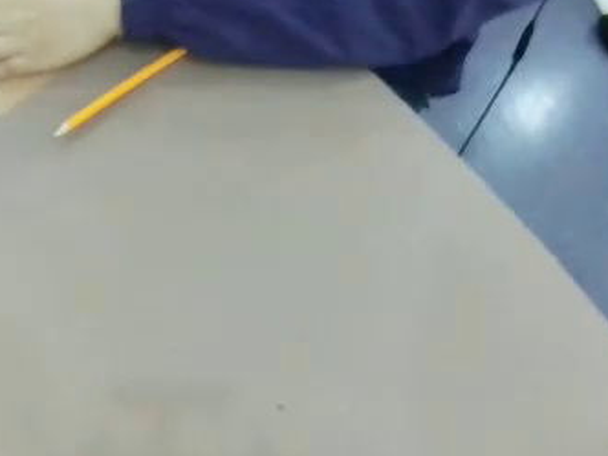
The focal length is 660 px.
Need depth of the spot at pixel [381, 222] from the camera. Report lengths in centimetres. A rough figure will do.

The camera is 51 centimetres from the spot at pixel [381, 222].

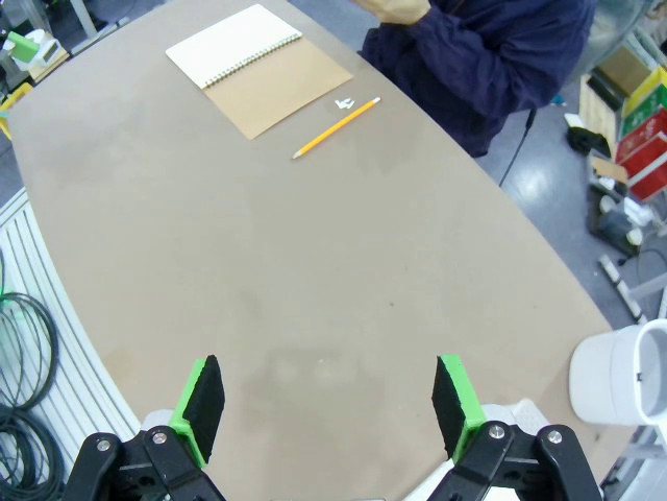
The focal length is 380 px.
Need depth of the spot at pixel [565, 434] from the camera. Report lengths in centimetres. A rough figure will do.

The camera is 8 centimetres from the spot at pixel [565, 434].

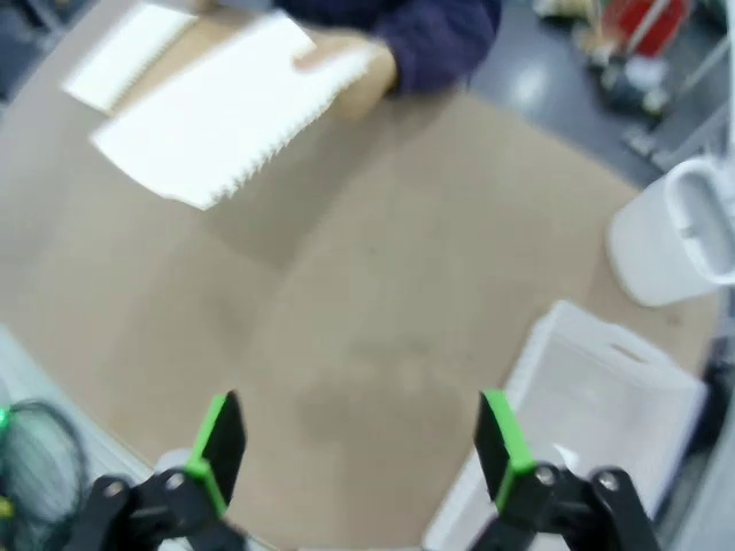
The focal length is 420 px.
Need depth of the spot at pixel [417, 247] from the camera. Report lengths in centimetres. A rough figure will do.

The camera is 45 centimetres from the spot at pixel [417, 247].

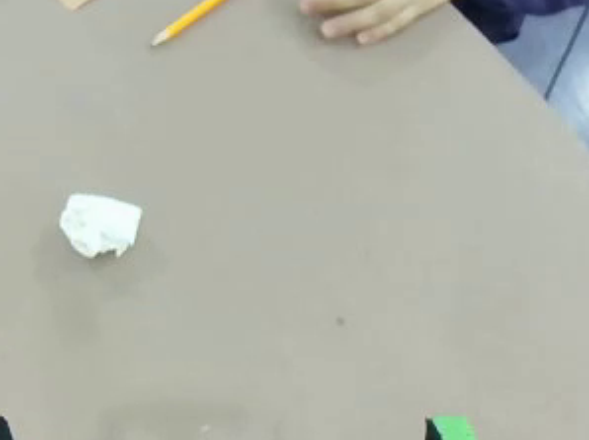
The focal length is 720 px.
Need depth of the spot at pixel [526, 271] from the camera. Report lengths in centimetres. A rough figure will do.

The camera is 51 centimetres from the spot at pixel [526, 271].

